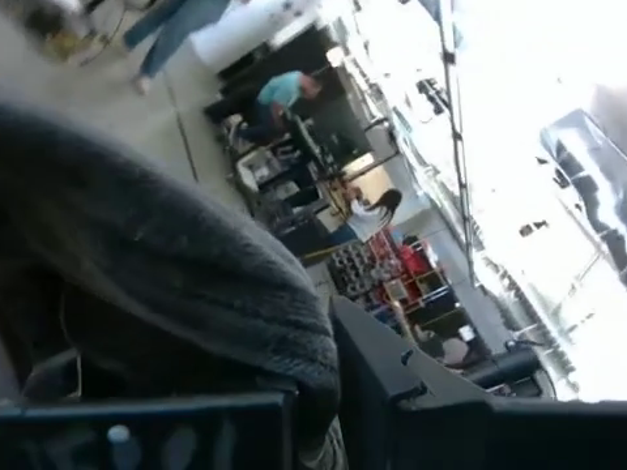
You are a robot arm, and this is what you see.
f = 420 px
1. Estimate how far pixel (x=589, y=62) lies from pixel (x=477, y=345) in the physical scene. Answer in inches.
roughly 120.5 in
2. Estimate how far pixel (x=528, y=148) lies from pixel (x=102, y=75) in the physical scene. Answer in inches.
roughly 140.7 in
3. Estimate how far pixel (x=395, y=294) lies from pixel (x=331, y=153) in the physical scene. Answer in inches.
roughly 69.6 in
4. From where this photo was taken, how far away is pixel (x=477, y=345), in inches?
roughly 191.9 in
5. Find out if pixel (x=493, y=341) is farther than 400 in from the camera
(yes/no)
no
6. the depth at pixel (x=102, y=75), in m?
roughly 3.039 m
